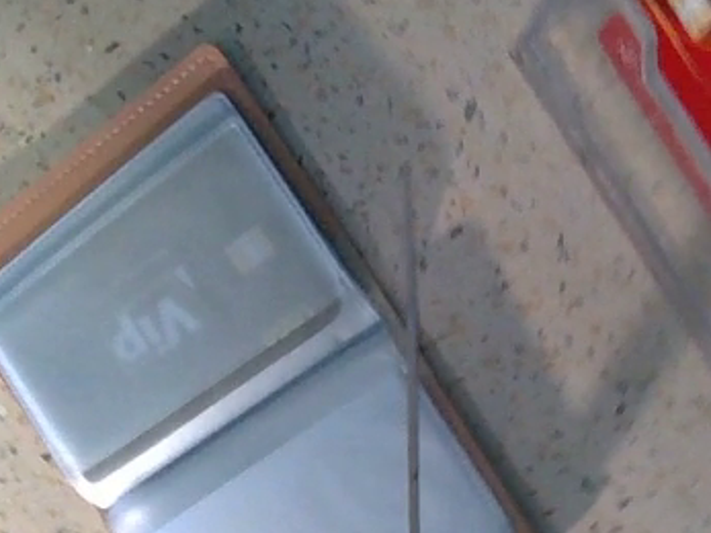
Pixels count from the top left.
Input: Depth reading at the spot at [31, 265]?
A. 22 centimetres
B. 13 centimetres
C. 37 centimetres
D. 63 centimetres
Output: A
Input: Taking depth into account, what's the distance between the spot at [640, 242] and the spot at [378, 263]?
A. 6 centimetres
B. 2 centimetres
C. 3 centimetres
D. 4 centimetres
Output: A
Input: The spot at [640, 242] or the spot at [72, 121], which one's closer?
A. the spot at [72, 121]
B. the spot at [640, 242]
Output: B
Input: how far between the spot at [462, 185] and the spot at [31, 265]
A. 12 centimetres
B. 20 centimetres
C. 35 centimetres
Output: A
Input: Depth reading at the spot at [462, 185]?
A. 20 centimetres
B. 59 centimetres
C. 12 centimetres
D. 34 centimetres
Output: A
Input: Check whether the distance from the camera to the spot at [378, 263] is below 15 centimetres.
A. No
B. Yes
Output: A
Input: Not the pixel distance, the real one: how far is the spot at [72, 121] from the spot at [306, 124]?
A. 9 centimetres
B. 7 centimetres
Output: B
Input: I want to know how far the spot at [228, 87] is from the camera.
A. 46 centimetres
B. 10 centimetres
C. 21 centimetres
Output: C
